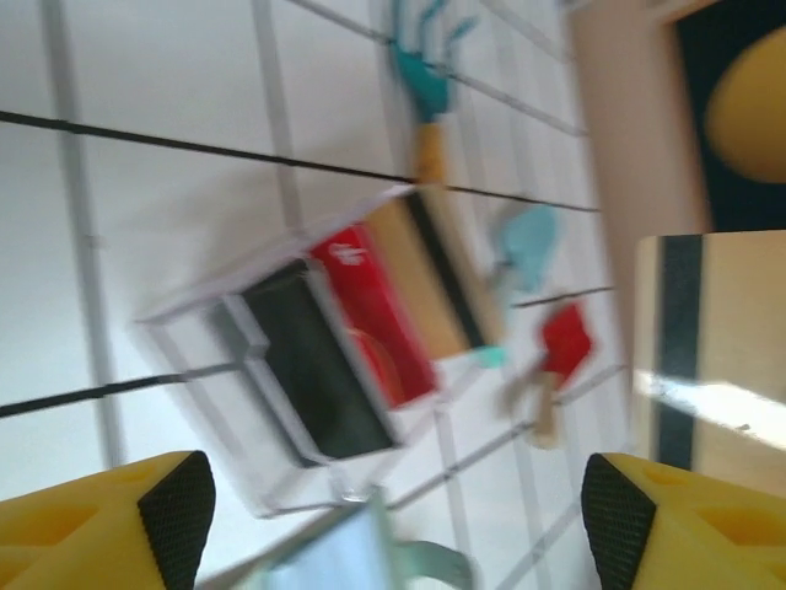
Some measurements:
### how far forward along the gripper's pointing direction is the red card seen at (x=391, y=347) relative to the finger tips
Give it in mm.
about 118 mm

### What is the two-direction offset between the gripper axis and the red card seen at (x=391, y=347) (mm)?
2 mm left, 45 mm down

